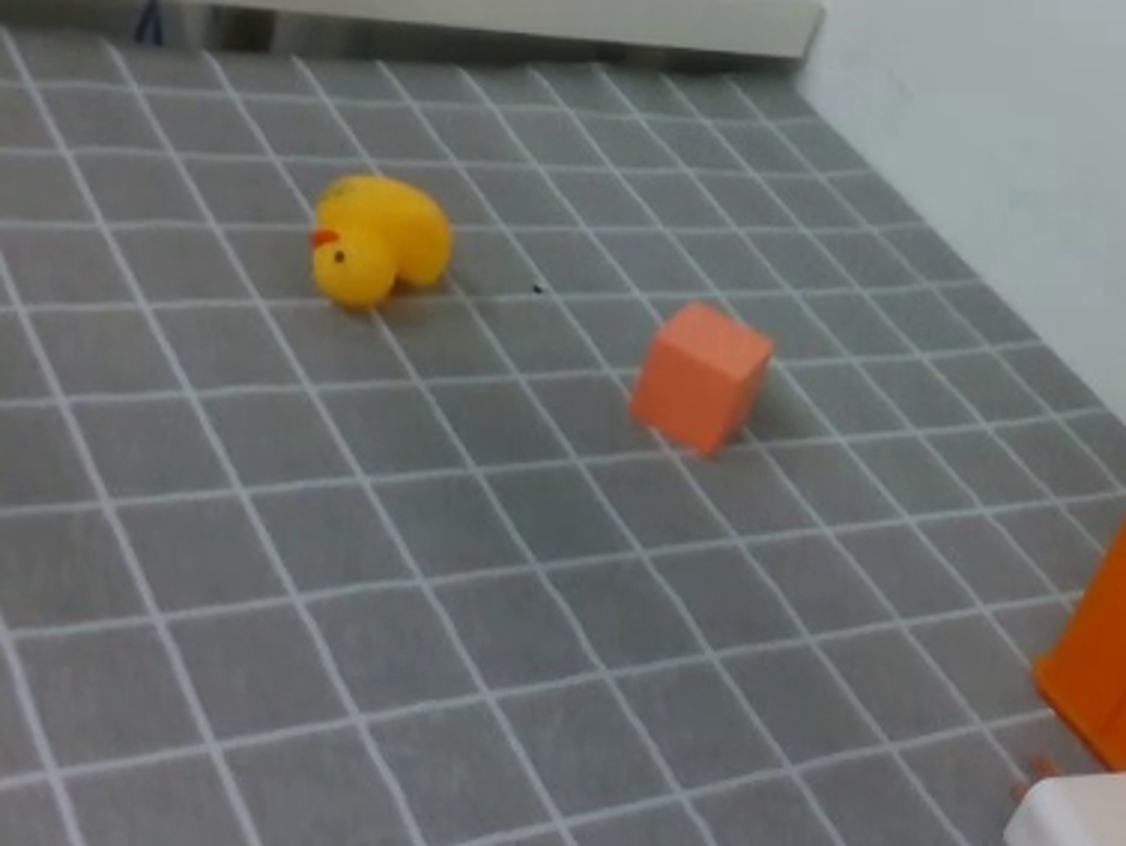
Which side edge of the image, left or right, would the duck at (x=383, y=234) reach if pushed sideways along the longest route out? Answer: Right
After spinning the image half a turn, is the duck at (x=383, y=234) on the right-hand side? Answer: Yes
